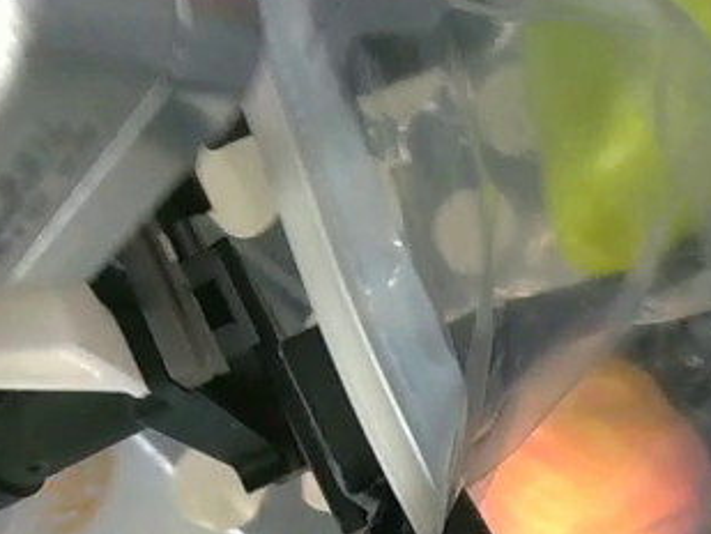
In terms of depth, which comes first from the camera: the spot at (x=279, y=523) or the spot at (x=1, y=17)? The spot at (x=1, y=17) is closest.
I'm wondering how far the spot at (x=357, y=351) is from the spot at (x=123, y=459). It's about 15.9 in.
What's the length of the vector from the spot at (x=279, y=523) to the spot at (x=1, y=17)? Roughly 15.0 in in a straight line.
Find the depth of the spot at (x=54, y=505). Depth: 21.4 in.
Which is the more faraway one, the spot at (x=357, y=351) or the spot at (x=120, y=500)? The spot at (x=120, y=500) is further.
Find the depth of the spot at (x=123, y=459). Maybe 19.4 in.
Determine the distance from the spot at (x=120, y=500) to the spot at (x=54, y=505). approx 2.7 in
